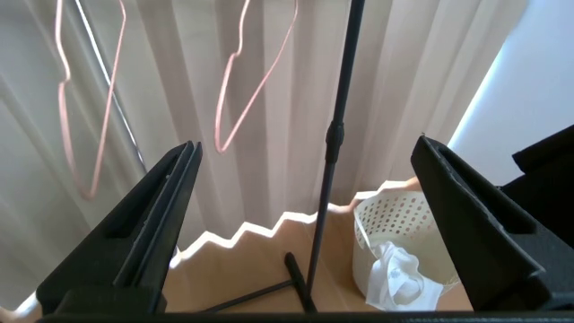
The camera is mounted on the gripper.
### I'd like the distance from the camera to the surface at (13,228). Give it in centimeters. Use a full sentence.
The depth of the surface at (13,228) is 89.6 centimeters.

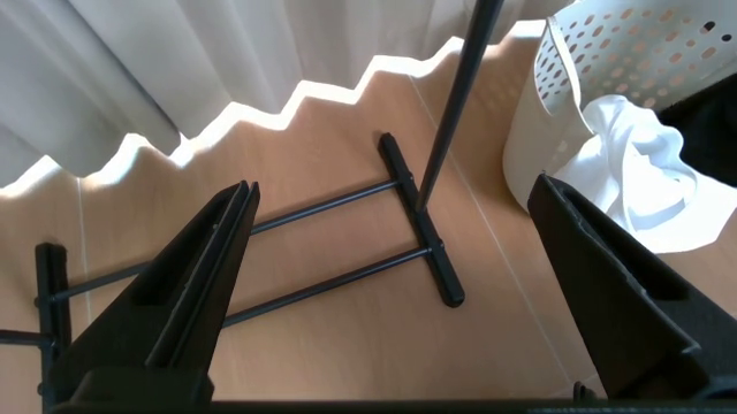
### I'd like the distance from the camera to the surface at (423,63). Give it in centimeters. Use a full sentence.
The depth of the surface at (423,63) is 95.7 centimeters.

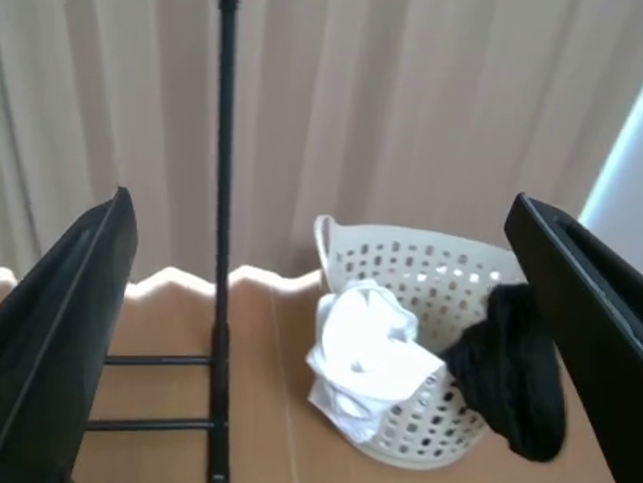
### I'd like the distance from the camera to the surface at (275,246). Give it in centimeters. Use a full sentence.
The depth of the surface at (275,246) is 133.5 centimeters.

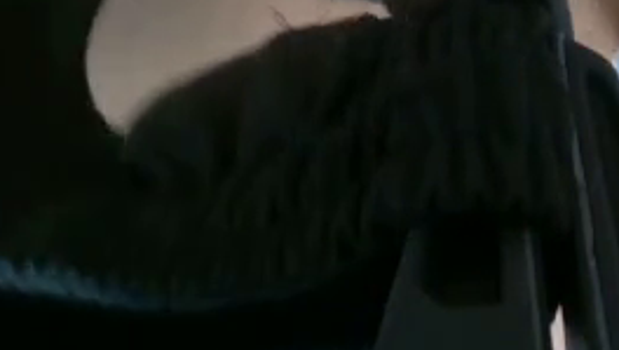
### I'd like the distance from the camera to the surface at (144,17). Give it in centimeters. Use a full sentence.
The depth of the surface at (144,17) is 128.9 centimeters.

